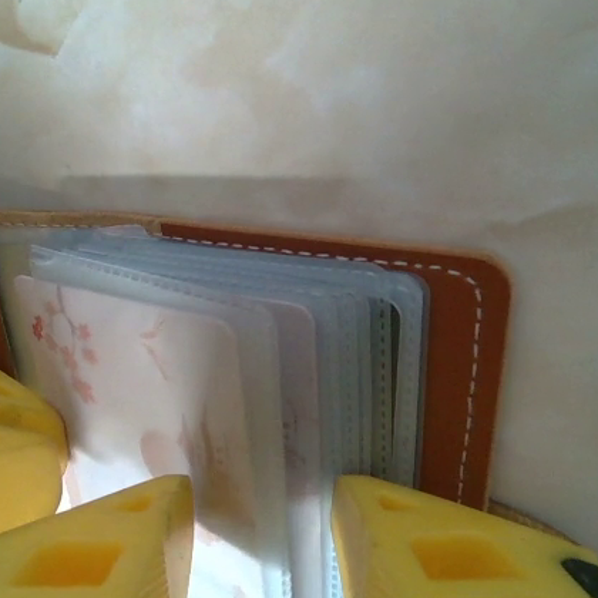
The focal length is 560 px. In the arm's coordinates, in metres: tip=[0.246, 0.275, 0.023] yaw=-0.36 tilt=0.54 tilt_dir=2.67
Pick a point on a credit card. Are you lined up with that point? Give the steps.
Credit card: pixel (135, 385)
Going straight down, the gripper lands at: (267, 501)
Error right in the image ≈ -0.024 m
Error up in the image ≈ 0.016 m
Image right, in the arm's axes = (cos(yaw), sin(yaw)) = (cos(-0.36), sin(-0.36)) = (0.936, -0.352)
Image up, in the arm's axes = (-sin(yaw), cos(yaw)) = (0.352, 0.936)
Move = error right × image right + error up × image up = -0.024 × (0.936, -0.352) + 0.016 × (0.352, 0.936) = (-0.017, 0.023) m
Goal = tip + move = (0.246, 0.275) + (-0.017, 0.023) = (0.229, 0.298) m
Length of the move = √((-0.017)² + 0.023²) = 0.029 m
Lined up (within 0.02 m)? 0.029 ≥ 0.02, so no
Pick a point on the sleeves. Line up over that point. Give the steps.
Sleeves: pixel (356, 353)
Going straight down, the gripper lands at: (267, 501)
Error right in the image ≈ 0.012 m
Error up in the image ≈ 0.029 m
Image right, in the arm's axes = (cos(yaw), sin(yaw)) = (cos(-0.36), sin(-0.36)) = (0.936, -0.352)
Image up, in the arm's axes = (-sin(yaw), cos(yaw)) = (0.352, 0.936)
Move = error right × image right + error up × image up = 0.012 × (0.936, -0.352) + 0.029 × (0.352, 0.936) = (0.021, 0.023) m
Goal = tip + move = (0.246, 0.275) + (0.021, 0.023) = (0.267, 0.298) m
Length of the move = √(0.021² + 0.023²) = 0.031 m
Lined up before moving (within 0.02 m)? 0.031 ≥ 0.02, so no
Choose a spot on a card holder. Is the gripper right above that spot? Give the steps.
Card holder: pixel (470, 353)
Going straight down, the gripper lands at: (267, 501)
Error right in the image ≈ 0.027 m
Error up in the image ≈ 0.030 m
Image right, in the arm's axes = (cos(yaw), sin(yaw)) = (cos(-0.36), sin(-0.36)) = (0.936, -0.352)
Image up, in the arm's axes = (-sin(yaw), cos(yaw)) = (0.352, 0.936)
Move = error right × image right + error up × image up = 0.027 × (0.936, -0.352) + 0.030 × (0.352, 0.936) = (0.036, 0.019) m
Goal = tip + move = (0.246, 0.275) + (0.036, 0.019) = (0.282, 0.294) m
Length of the move = √(0.036² + 0.019²) = 0.041 m
Lined up (within 0.02 m)? 0.041 ≥ 0.02, so no
